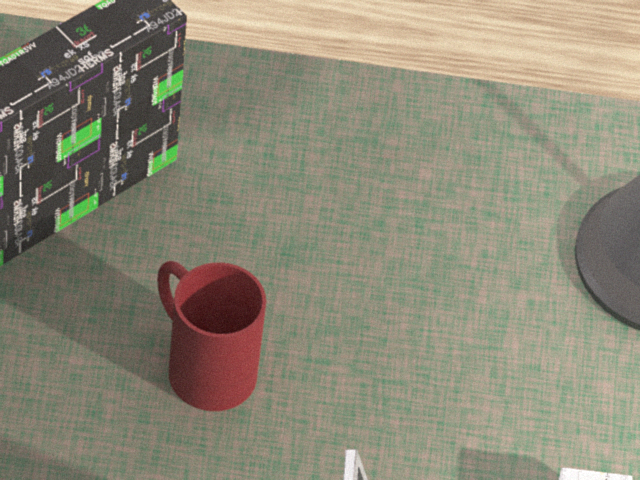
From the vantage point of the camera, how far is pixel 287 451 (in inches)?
90.04

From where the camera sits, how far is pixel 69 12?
370.3cm

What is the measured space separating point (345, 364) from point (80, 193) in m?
0.26

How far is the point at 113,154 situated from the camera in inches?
93.34

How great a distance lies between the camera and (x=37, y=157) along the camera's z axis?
2293 mm

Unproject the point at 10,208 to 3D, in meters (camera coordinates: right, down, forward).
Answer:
(-0.243, -0.025, 2.317)

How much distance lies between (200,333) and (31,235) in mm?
216

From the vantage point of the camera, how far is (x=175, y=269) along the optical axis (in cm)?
227.4

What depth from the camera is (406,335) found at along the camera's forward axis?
2.36 m

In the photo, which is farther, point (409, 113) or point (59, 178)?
point (409, 113)

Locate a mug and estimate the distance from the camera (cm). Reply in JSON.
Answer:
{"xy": [206, 312], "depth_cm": 231.0}

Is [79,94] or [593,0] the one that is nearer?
[79,94]

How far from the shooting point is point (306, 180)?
8.031 ft

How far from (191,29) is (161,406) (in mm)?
1456

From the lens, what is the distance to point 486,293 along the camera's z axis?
239.4 cm

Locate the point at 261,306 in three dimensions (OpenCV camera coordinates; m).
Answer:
(-0.045, 0.051, 2.254)

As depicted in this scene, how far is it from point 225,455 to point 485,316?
9.94 inches

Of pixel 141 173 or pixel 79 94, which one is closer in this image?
pixel 79 94
